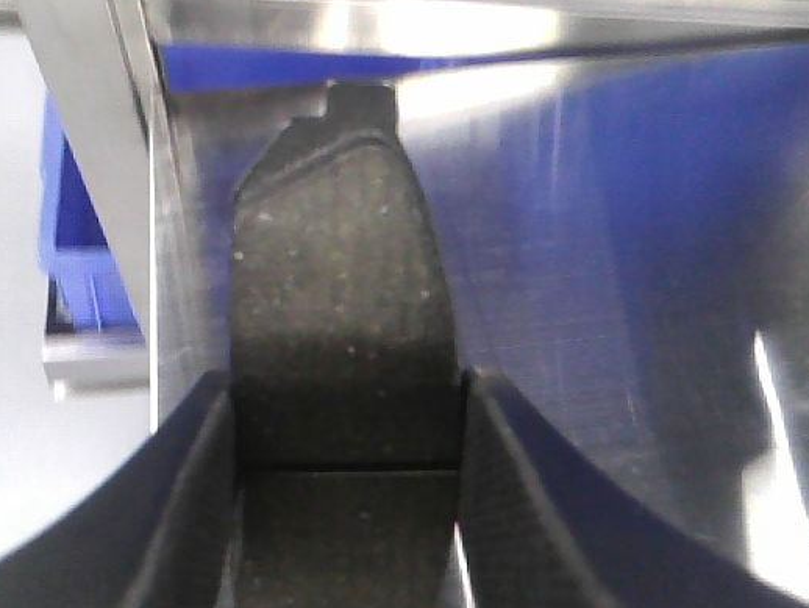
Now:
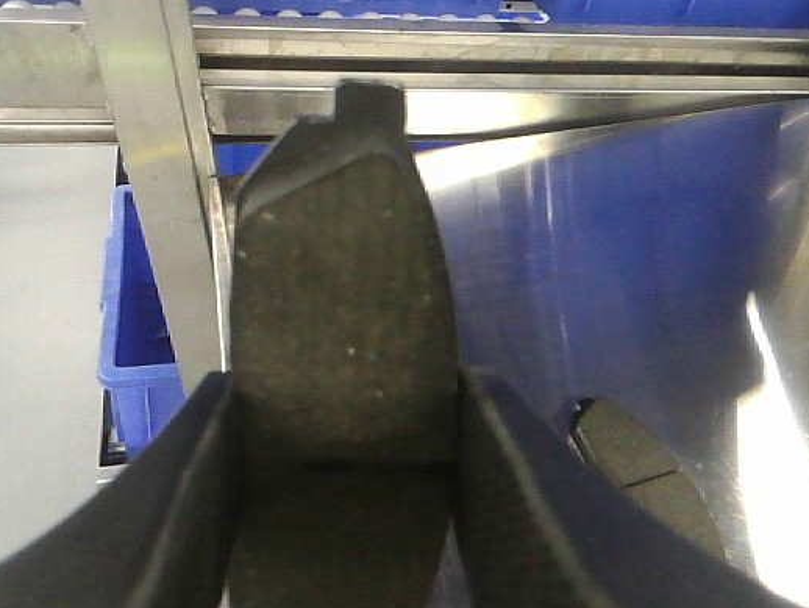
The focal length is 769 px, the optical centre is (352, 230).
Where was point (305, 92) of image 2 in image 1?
[277, 3]
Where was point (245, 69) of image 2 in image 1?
out of view
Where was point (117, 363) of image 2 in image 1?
[58, 244]
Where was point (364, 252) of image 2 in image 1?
moved
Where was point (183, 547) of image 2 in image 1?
on the gripper
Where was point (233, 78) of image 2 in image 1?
out of view
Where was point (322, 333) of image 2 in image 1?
moved
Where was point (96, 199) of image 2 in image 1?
out of view
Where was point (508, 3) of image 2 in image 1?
out of view
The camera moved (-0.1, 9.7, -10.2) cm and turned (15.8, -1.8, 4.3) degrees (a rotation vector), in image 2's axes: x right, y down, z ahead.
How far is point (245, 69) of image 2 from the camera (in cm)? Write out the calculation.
Same point in image 1: out of view, so can't triangulate
Estimated depth ≈ 58.5 cm
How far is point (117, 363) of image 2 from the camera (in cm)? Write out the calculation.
Same point in image 1: (58, 244)
Lens distortion: small
Corrected for the turn = (58, 244) rotated by (-15.8, 1.8, -4.3) degrees = (82, 484)
Parallax in y = 484 - 363 = 121 px
Pixels from centre = 484 - 230 = 254 px
Depth = (focal length × move down - pixels from centre × move ahead) / parallax = (769 × 9.7 - 254 × (-10.2)) / 121 = (7459.3 - (-2590.8)) / 121 = 10050.1 / 121 = 83.1 cm
